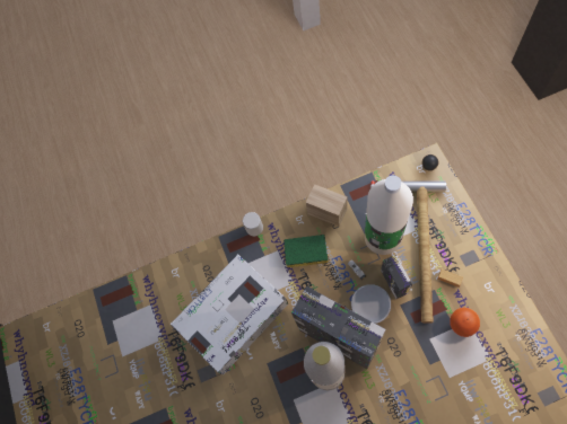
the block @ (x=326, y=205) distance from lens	1.3 meters
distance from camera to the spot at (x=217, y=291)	1.2 meters
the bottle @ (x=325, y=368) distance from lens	1.0 meters
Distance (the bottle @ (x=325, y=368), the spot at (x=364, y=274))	0.3 meters
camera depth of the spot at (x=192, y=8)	2.8 meters
